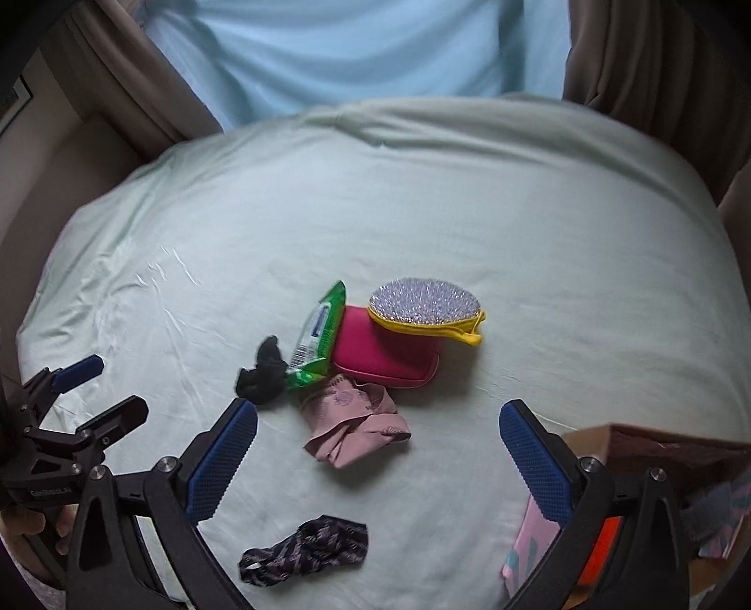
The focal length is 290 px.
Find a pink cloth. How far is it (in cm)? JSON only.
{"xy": [356, 429], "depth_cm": 23.5}
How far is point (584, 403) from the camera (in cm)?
21.6
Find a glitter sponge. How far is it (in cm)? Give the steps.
Location: (425, 305)
Edge pixels: (369, 298), (485, 317)
Span in the image = √((485 - 369)² + (317 - 298)²) = 118 px
Physical span ≈ 10.6 cm
Distance from the camera = focal length × physical span / span in the image = 290 × 10.6 / 118 = 26.1 cm
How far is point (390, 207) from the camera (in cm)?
36.1
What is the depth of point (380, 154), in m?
0.41
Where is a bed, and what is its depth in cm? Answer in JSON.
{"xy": [540, 225], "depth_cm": 30.1}
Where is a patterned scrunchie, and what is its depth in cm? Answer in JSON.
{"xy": [305, 549], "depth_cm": 19.5}
